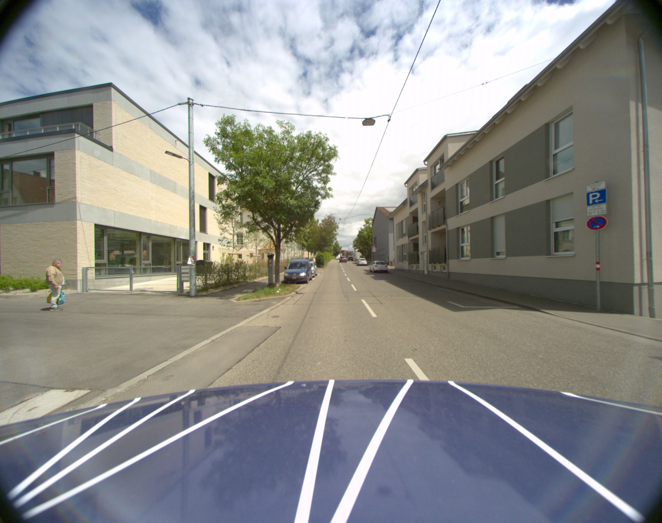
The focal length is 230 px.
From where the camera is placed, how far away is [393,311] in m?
7.69

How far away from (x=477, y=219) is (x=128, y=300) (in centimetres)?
1778

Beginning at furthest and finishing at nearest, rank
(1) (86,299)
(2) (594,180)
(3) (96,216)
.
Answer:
(3) (96,216)
(1) (86,299)
(2) (594,180)

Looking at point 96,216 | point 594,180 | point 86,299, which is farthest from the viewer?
point 96,216

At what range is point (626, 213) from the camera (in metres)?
6.38

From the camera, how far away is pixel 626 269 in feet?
21.0

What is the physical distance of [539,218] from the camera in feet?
29.9

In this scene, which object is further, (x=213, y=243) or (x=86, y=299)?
(x=213, y=243)

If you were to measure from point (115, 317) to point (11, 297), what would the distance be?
305 inches

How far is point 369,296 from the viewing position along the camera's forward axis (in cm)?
1101

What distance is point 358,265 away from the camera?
147 ft

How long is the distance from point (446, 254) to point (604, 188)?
12.9 metres

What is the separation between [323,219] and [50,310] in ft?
119

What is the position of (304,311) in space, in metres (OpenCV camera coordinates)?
(-0.97, 1.64, 8.11)

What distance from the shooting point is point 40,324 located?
644cm

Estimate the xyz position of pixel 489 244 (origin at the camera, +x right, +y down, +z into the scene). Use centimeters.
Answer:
(820, -104, 1215)

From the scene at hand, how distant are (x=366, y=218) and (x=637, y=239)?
68660 millimetres

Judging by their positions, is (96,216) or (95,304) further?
(96,216)

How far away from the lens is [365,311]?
784 centimetres

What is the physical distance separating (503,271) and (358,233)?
64.5 m

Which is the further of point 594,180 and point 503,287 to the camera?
point 503,287

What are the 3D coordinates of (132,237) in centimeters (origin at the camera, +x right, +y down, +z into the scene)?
(-1479, -199, 1719)

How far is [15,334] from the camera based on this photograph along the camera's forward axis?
557cm
